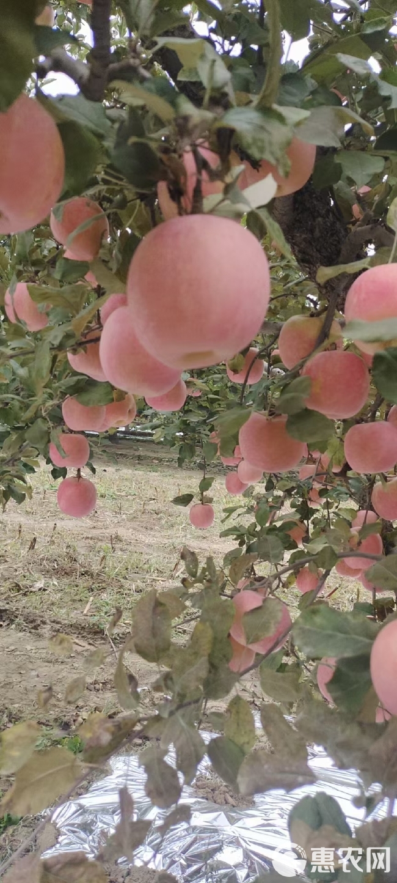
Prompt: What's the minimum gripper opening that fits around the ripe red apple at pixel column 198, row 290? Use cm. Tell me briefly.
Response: I'd estimate 8.4 centimeters.

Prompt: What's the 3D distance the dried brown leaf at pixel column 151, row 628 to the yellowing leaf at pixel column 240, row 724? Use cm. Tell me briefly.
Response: Best guess: 11.0 centimeters.

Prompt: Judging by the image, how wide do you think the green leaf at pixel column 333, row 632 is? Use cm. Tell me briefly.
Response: It measures about 3.6 centimeters.

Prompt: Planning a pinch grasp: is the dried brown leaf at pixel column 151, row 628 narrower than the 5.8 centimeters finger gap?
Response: Yes

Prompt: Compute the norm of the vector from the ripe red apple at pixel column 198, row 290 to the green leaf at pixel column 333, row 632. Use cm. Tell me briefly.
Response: Looks like 30.6 centimeters.

